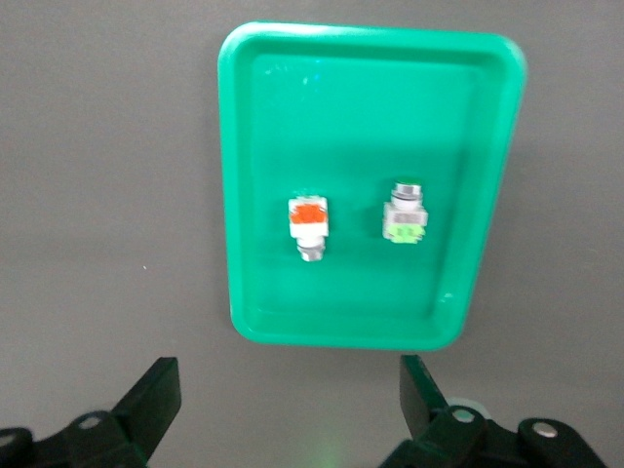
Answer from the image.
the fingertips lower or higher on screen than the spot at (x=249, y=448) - Higher.
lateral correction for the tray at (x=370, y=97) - Right.
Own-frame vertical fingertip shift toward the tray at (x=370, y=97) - Up.
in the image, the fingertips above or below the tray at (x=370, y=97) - Below.
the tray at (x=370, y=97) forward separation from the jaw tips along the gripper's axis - 207 millimetres.
